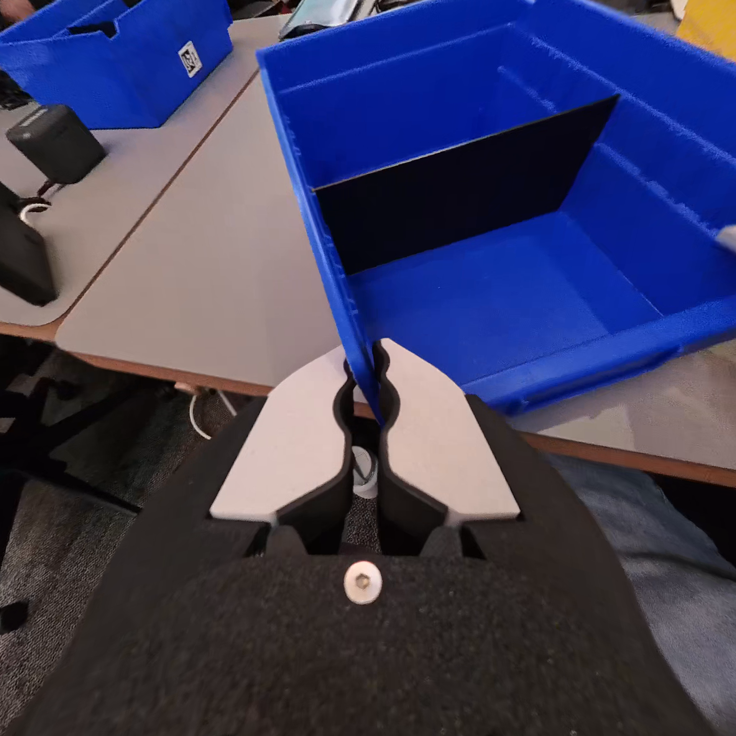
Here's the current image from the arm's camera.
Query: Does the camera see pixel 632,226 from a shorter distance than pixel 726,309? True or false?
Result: False
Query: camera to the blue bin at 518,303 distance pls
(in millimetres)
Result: It's roughly 217 millimetres from the lens.
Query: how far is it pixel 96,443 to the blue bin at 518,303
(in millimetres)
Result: Roughly 1260 millimetres.
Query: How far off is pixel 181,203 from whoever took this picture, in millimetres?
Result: 336 millimetres.
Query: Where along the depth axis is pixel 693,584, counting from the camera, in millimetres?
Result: 210 millimetres.
